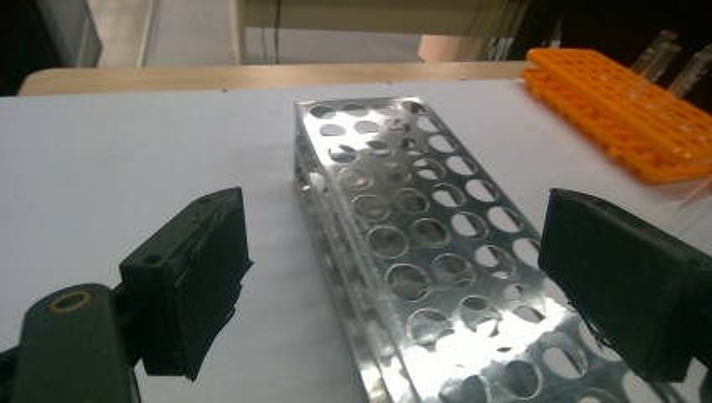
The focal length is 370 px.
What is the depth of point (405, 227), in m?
0.183
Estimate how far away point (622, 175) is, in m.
0.386
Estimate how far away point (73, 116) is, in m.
0.327
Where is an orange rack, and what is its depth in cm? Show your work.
Location: (650, 130)
Endpoints: (601, 146), (639, 78)
Size in pixels = √((639 - 601)² + (146 - 78)²) = 78 px
Actual size ≈ 8.2 cm
Distance = focal length × actual size / size in pixels = 370 × 8.2 / 78 = 38.9 cm
